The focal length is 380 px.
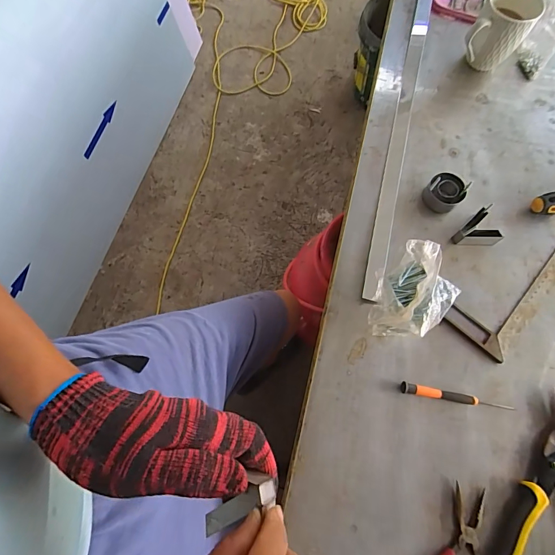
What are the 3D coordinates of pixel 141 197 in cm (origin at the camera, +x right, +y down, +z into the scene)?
(-50.4, -29.8, 140.1)

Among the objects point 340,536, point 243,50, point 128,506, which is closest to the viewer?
point 128,506

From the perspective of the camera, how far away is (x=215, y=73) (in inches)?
62.03

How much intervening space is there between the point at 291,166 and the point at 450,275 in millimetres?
1065

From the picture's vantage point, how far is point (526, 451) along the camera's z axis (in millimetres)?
480

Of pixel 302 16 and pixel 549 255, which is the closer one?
pixel 549 255

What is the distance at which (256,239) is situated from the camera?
4.503 feet

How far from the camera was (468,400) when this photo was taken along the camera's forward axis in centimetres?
49.1

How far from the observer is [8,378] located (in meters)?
0.258

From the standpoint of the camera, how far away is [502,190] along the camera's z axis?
598 mm

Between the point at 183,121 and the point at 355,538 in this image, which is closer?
the point at 355,538

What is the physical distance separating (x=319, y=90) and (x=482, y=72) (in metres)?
1.020

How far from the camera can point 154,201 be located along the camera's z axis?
4.599 ft

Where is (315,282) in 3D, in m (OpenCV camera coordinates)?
(0.092, 0.011, 0.907)

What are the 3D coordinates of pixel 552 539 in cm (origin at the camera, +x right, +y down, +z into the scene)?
(32.3, 30.8, 45.2)

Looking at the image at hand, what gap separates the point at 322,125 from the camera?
154.7cm

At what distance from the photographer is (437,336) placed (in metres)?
0.520

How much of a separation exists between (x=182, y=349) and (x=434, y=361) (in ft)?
1.108

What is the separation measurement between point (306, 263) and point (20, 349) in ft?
2.311

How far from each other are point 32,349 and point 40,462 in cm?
8.6

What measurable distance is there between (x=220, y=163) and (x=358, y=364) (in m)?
1.168

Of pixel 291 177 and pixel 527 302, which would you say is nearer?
pixel 527 302

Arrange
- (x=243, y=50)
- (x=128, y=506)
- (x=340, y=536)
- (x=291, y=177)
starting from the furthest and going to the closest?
(x=243, y=50) → (x=291, y=177) → (x=340, y=536) → (x=128, y=506)
